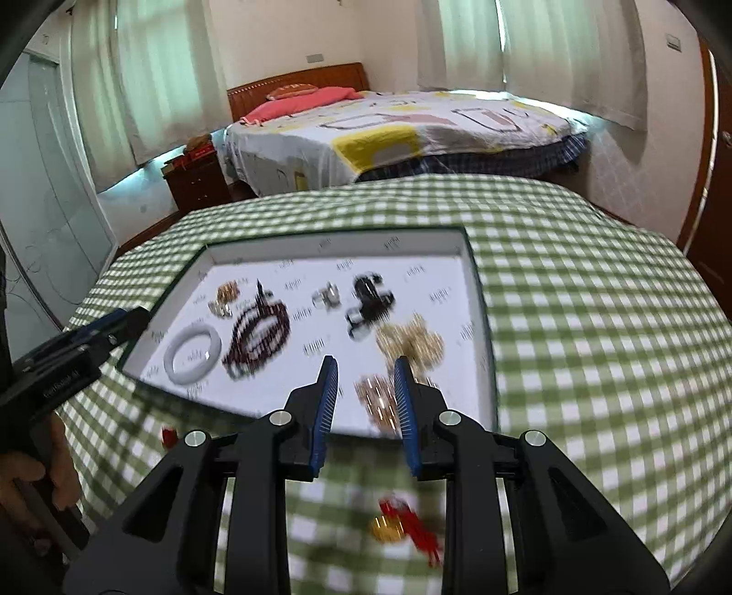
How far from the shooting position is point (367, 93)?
2.065m

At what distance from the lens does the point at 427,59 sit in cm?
151.2

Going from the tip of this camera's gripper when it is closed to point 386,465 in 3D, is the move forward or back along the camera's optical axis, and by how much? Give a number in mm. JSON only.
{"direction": "forward", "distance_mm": 24}

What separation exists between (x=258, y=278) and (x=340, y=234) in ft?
0.358

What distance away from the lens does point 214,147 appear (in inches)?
73.58

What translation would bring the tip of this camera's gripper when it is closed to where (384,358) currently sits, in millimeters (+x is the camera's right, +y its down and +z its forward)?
(14, 12, 83)

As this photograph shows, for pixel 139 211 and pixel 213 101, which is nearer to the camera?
pixel 213 101

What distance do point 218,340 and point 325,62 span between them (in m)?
2.937

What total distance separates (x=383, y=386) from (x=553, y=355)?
140 mm

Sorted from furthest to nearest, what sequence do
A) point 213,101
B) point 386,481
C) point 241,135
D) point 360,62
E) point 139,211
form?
point 360,62, point 139,211, point 213,101, point 241,135, point 386,481

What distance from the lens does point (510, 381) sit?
18.1cm

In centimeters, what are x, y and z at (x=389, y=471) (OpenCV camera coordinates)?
(1.5, 10.9, 15.1)

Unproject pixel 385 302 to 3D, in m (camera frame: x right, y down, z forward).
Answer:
(0.017, 0.006, 0.246)

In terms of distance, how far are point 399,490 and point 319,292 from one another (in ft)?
0.645

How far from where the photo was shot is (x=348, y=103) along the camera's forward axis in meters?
1.617

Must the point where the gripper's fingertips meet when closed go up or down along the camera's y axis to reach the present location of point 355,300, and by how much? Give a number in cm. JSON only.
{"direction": "up", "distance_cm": 3.1}

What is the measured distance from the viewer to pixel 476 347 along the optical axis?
199 millimetres

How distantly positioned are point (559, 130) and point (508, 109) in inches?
10.18

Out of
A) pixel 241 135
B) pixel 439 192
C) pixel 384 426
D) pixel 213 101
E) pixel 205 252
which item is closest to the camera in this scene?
pixel 384 426

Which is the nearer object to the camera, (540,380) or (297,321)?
(540,380)

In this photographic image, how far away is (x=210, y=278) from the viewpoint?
334 mm

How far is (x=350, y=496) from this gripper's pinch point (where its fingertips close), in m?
0.088

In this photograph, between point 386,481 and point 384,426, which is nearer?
point 386,481

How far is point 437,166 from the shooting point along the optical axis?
657mm

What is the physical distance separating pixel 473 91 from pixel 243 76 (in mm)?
1912

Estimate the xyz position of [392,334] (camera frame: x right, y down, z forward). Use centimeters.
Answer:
(2.1, 3.0, 21.7)

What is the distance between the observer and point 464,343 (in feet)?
0.689
